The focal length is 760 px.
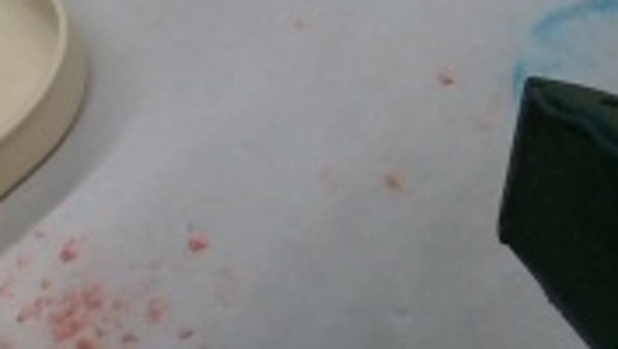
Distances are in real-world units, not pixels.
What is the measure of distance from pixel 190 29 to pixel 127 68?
0.066ft

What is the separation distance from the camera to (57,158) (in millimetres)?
190

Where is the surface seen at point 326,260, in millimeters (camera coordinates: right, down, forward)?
(3, 18, 163)

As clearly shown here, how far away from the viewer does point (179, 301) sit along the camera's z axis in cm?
16.4

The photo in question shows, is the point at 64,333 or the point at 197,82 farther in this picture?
the point at 197,82

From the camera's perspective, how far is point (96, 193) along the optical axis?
182mm

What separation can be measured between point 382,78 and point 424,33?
0.02 m

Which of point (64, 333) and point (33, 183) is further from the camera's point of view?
point (33, 183)

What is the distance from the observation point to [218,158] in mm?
181

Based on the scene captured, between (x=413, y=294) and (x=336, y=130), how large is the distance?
0.04 metres

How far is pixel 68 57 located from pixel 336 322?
93 millimetres

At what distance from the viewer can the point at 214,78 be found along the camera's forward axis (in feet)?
0.64

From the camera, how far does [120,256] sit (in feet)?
0.56

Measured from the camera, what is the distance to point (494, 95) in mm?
177

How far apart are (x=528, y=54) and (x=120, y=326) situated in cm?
11.0

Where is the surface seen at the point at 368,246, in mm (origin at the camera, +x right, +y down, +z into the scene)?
(12, 15, 163)

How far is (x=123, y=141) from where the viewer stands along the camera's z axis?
189mm

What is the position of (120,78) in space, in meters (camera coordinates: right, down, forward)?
(-0.051, -0.026, 0.200)

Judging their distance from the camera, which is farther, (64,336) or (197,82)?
(197,82)

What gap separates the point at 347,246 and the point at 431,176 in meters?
0.02

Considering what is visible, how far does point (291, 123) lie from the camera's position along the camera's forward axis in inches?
7.18
